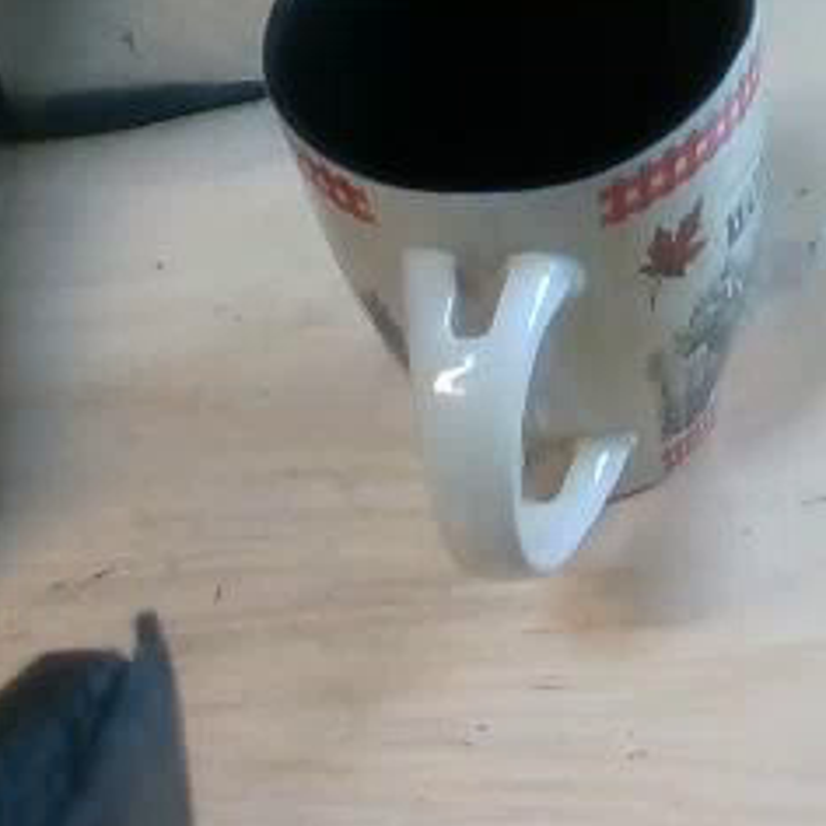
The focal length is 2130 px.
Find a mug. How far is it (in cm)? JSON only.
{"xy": [512, 54], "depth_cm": 41.7}
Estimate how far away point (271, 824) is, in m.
0.38
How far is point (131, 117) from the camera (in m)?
0.52
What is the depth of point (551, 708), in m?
0.39
